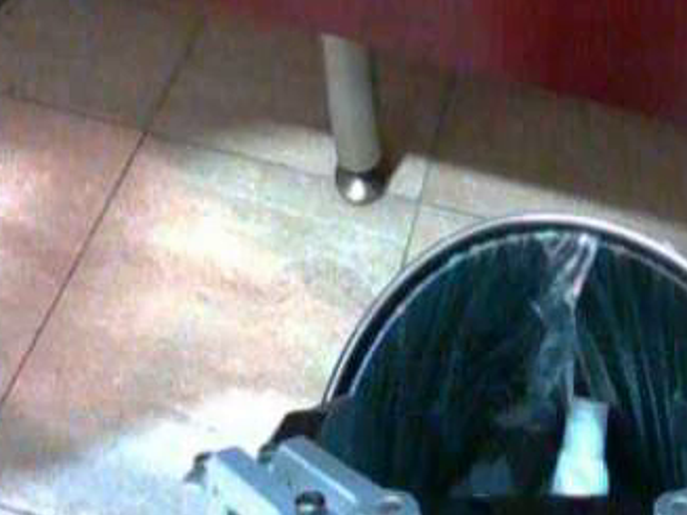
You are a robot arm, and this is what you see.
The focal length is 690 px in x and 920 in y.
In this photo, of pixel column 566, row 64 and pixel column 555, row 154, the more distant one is pixel column 555, row 154.
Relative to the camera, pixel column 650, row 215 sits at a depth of 26.3 inches.
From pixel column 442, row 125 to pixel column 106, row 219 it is 13.9 inches.
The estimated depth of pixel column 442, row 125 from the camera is 29.5 inches.
